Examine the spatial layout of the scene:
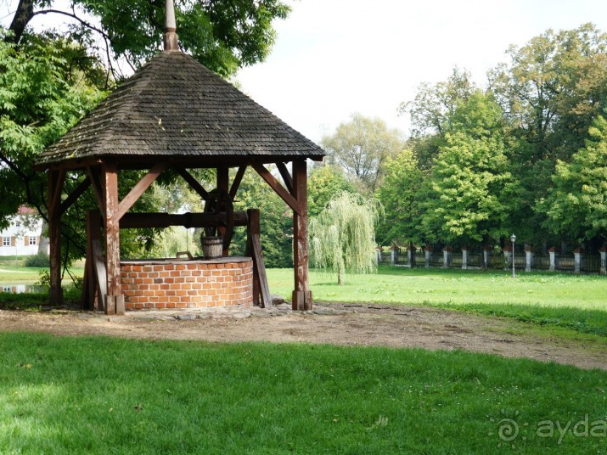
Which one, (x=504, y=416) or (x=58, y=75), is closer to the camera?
(x=504, y=416)

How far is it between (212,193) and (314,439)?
1089 centimetres

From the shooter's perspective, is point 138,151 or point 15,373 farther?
point 138,151

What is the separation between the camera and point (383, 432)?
655 cm

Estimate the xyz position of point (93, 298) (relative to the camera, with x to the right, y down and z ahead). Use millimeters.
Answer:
(-4131, 1397, 15356)

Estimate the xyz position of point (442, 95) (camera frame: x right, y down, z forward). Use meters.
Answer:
(11.51, -10.91, 64.24)

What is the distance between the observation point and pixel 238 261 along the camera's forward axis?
596 inches

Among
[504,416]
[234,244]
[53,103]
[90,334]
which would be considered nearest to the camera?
[504,416]

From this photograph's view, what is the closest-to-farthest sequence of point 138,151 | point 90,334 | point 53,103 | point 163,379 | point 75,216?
point 163,379 < point 90,334 < point 138,151 < point 53,103 < point 75,216

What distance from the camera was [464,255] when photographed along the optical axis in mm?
56456

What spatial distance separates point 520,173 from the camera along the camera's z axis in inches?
2155

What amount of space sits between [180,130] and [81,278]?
9501 millimetres

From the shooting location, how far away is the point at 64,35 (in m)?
19.7

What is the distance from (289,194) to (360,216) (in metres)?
23.2

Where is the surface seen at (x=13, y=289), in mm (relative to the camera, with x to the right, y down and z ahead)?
(-13679, 2900, 36747)

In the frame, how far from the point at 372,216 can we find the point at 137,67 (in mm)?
20839

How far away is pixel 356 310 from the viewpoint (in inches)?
630

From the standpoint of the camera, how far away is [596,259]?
154 ft

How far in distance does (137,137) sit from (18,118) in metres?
3.73

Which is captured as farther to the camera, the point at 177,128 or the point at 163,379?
the point at 177,128

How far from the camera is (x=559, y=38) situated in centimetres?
5535

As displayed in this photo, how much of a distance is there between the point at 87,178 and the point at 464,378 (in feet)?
34.8

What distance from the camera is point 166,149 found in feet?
45.4
